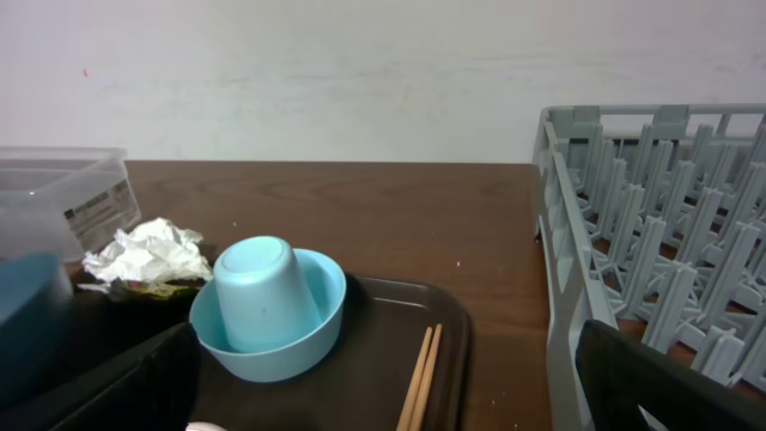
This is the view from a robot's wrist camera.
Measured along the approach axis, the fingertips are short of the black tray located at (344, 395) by 4.9in.
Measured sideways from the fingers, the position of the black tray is 1.0in to the left.
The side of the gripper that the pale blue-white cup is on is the left.
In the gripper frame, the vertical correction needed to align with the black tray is 6.3in down.
